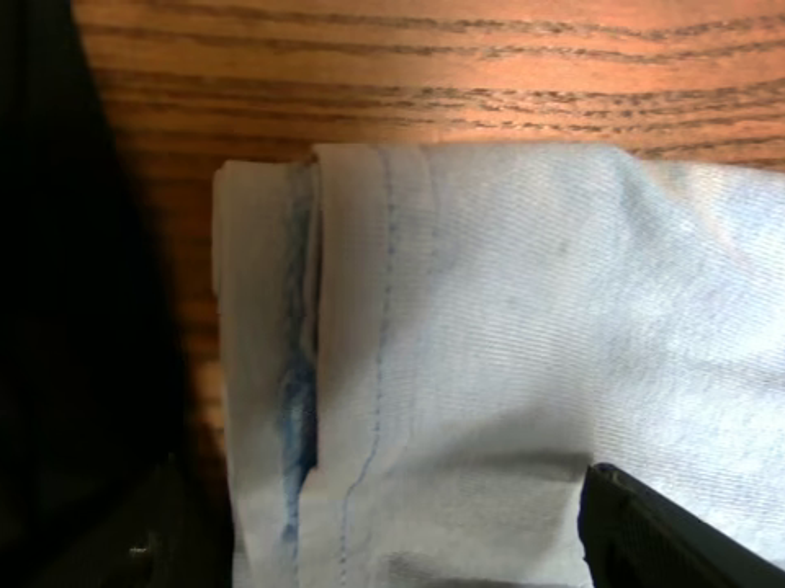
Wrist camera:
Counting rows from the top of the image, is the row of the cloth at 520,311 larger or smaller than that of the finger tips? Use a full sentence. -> The row number is smaller for the cloth at 520,311.
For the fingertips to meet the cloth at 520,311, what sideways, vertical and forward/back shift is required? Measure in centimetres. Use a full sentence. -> Measured from the fingertips in the gripper frame, the cloth at 520,311 lies 2.5cm right, 2.7cm up and 1.4cm forward.
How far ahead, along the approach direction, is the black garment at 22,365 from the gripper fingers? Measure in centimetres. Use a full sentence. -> Looking down the gripper's axis, the fingertips are behind the black garment at 22,365 by 0.6cm.
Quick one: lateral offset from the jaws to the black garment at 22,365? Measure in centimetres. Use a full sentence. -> I need to move sideways to line up with the black garment at 22,365, and the move is 6.3cm left.
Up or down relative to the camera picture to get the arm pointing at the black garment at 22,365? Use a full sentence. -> In image space, the end effector points at the black garment at 22,365 after moving up.
